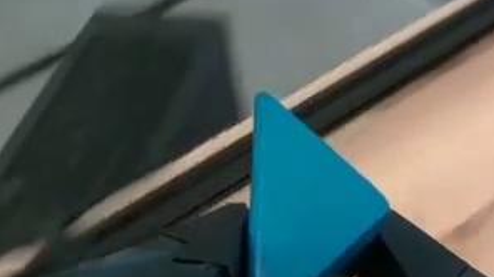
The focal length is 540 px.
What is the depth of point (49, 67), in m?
1.786
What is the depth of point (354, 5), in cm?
171.8
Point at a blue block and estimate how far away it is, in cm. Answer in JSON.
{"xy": [317, 207], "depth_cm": 8.1}
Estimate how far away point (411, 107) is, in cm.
35.6
